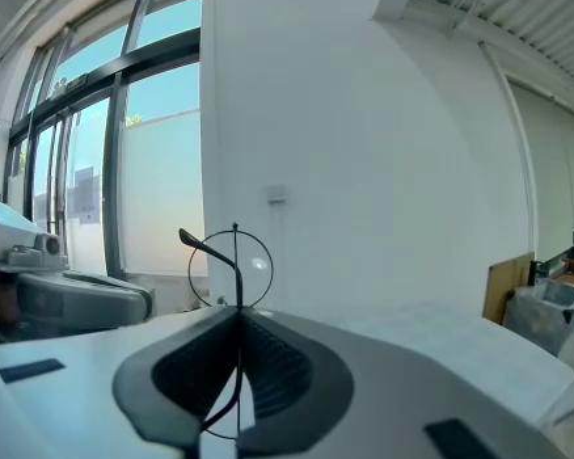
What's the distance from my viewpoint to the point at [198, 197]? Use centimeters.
About 125 centimeters from the camera.
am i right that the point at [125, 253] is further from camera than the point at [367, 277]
yes
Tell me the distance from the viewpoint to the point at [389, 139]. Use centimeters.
The camera is 95 centimeters from the point at [389, 139].
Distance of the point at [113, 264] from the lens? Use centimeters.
I'd say 122 centimeters.
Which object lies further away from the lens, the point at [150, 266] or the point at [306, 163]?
My answer is the point at [150, 266].
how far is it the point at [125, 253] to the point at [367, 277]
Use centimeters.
Looks like 175 centimeters.
